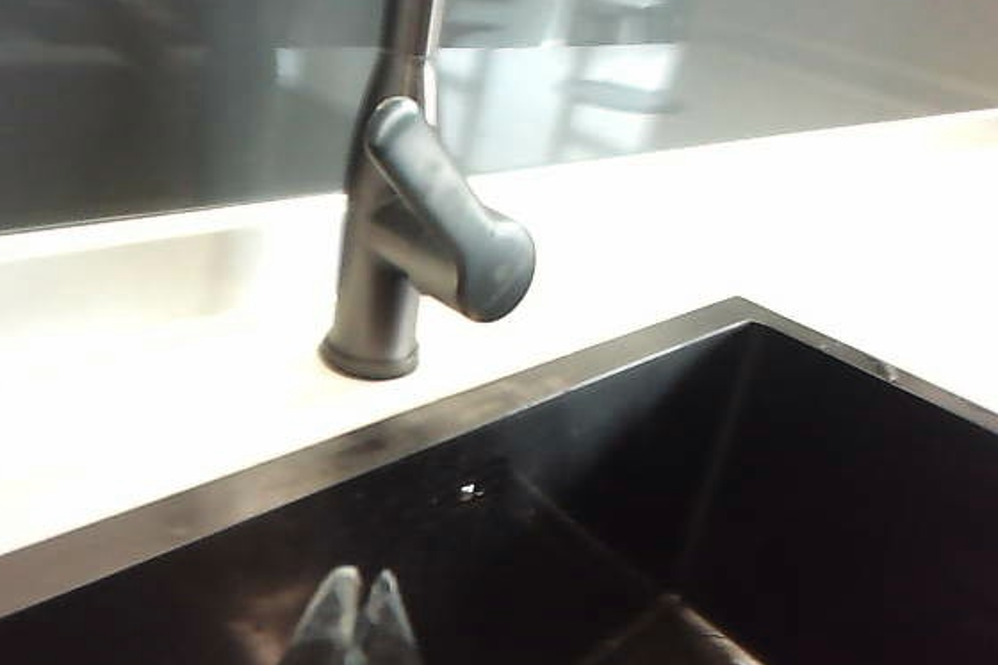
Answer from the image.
the lever @ (x=446, y=218) fingertip range = 19 cm.
